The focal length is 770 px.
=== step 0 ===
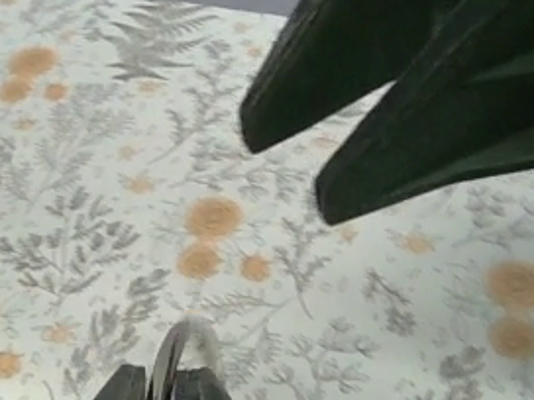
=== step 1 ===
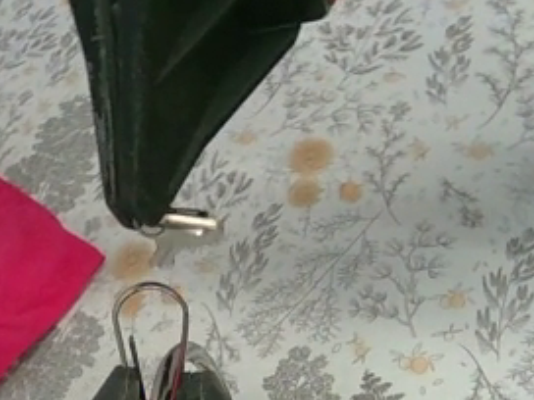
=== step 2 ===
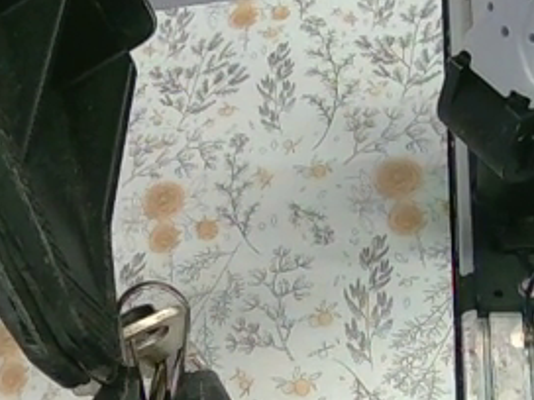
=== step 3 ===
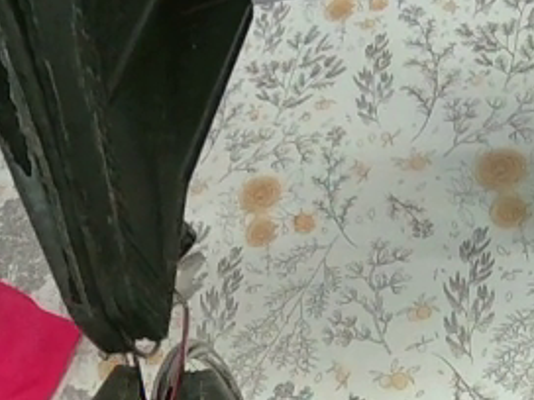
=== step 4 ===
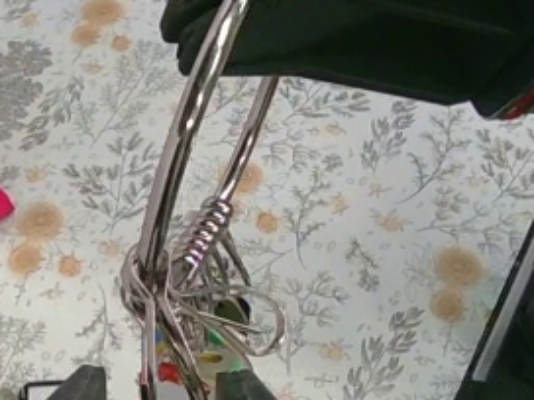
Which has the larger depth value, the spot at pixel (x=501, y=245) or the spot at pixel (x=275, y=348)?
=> The spot at pixel (x=501, y=245).
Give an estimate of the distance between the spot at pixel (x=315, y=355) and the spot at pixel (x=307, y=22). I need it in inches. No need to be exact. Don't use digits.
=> Eighteen inches.
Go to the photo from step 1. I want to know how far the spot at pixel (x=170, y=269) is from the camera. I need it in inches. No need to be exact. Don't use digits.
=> Twenty-six inches.
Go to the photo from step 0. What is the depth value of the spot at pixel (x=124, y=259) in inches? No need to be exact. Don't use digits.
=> Twenty inches.
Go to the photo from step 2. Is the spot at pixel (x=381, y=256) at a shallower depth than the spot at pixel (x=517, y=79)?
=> No.
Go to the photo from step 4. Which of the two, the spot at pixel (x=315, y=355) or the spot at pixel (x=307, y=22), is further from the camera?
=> The spot at pixel (x=315, y=355).
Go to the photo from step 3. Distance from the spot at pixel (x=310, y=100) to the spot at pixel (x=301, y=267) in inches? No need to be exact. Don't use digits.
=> Seven inches.
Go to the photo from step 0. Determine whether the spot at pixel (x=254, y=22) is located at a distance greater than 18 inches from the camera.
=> Yes.
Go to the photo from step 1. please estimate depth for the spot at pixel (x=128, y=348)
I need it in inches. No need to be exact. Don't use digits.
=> Twenty-four inches.
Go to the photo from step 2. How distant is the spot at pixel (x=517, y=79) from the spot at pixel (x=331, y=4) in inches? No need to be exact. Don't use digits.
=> Thirteen inches.
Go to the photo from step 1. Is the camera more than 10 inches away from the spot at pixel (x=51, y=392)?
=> Yes.
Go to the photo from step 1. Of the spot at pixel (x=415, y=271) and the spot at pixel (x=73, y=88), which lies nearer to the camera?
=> The spot at pixel (x=415, y=271).
